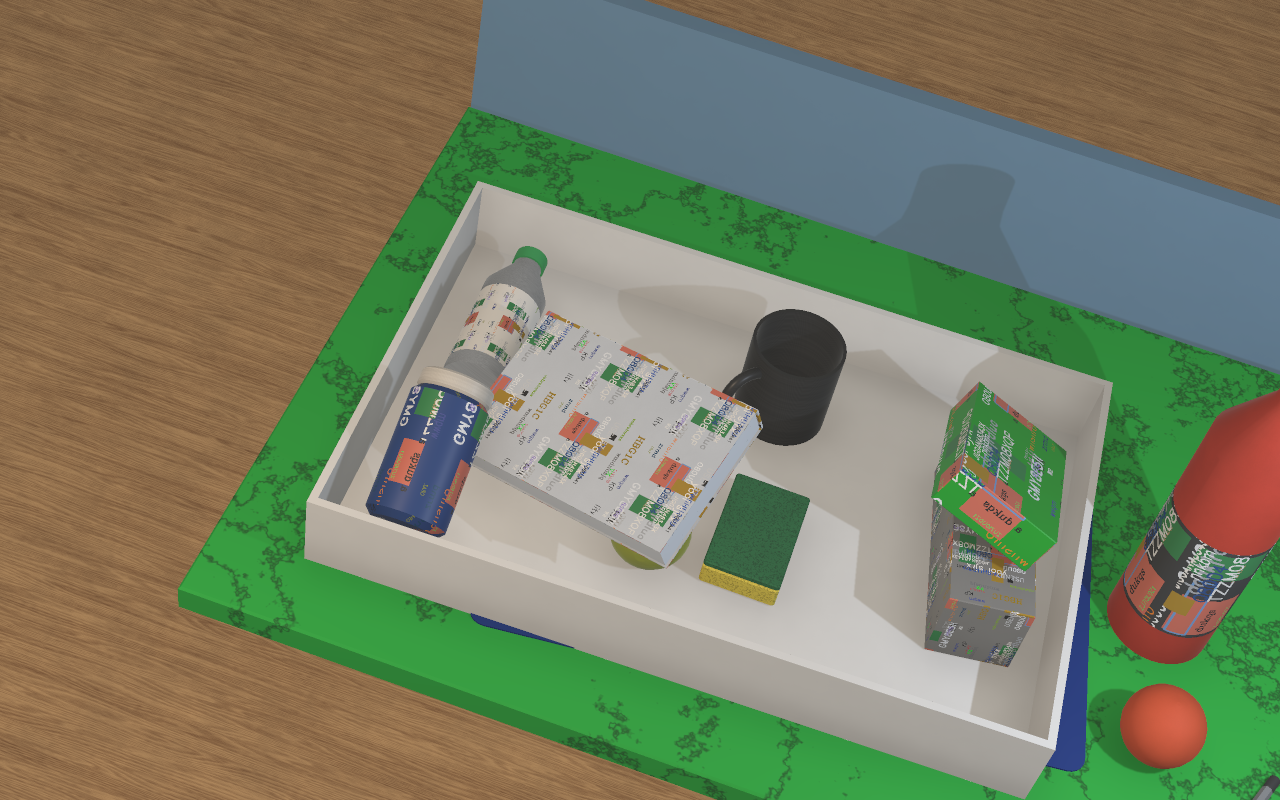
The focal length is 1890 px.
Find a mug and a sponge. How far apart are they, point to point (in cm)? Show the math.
Mug: pixel (783, 393), depth ≈ 162.1 cm
Sponge: pixel (754, 539), depth ≈ 156.1 cm
Offset in the image plane ≈ 12.4 cm
Depth offset = 162.1 − 156.1 = 6.0 cm
Distance = √(offset in the image plane² + depth offset²) = √(12.4² + 6.0²) = 13.8 cm
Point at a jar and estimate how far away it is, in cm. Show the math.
Location: (431, 451)
Edges: (403, 525), (460, 373)
Size in the image = √((460 − 403)² + (525 − 373)²) = 162 px
True size ≈ 12.8 cm
Depth = focal length × true size ÷ size in the image = 1890 × 12.8 ÷ 162 = 149.3 cm
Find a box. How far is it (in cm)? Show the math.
Location: (1001, 477)
Edges: (946, 431), (1058, 521)
Size in the image = √((1058 − 946)² + (521 − 431)²) = 144 px
True size ≈ 11.9 cm
Depth = focal length × true size ÷ size in the image = 1890 × 11.9 ÷ 144 = 156.2 cm
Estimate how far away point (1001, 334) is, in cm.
181.1
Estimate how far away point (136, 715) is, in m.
2.231
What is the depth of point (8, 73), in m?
2.915
